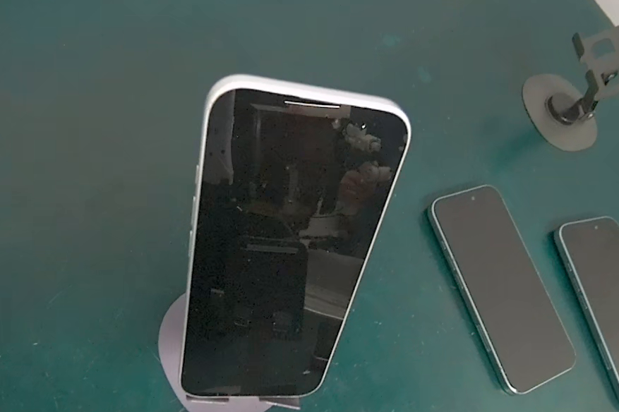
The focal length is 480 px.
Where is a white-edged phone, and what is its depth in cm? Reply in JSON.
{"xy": [302, 150], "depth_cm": 15.9}
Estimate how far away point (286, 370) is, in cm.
22.3
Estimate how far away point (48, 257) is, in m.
0.28
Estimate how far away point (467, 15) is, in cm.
46.9
